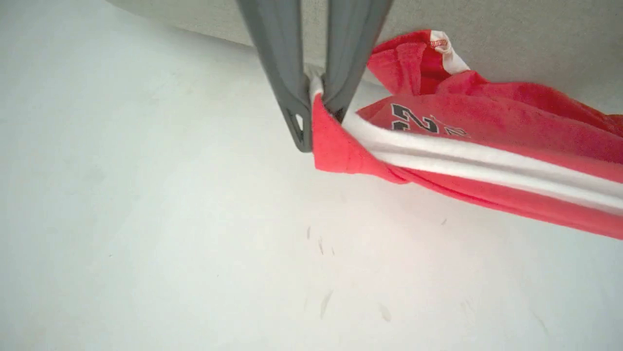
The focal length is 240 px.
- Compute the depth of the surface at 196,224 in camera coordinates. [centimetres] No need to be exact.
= 26
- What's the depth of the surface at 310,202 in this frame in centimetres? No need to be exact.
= 30
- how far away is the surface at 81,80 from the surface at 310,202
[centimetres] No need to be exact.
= 38
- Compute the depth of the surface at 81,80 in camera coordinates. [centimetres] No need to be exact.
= 34
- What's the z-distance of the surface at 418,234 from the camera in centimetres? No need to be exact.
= 31
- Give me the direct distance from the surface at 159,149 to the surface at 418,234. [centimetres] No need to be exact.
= 35
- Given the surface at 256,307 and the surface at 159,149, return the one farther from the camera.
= surface at 159,149
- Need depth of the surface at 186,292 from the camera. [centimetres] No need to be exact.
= 22
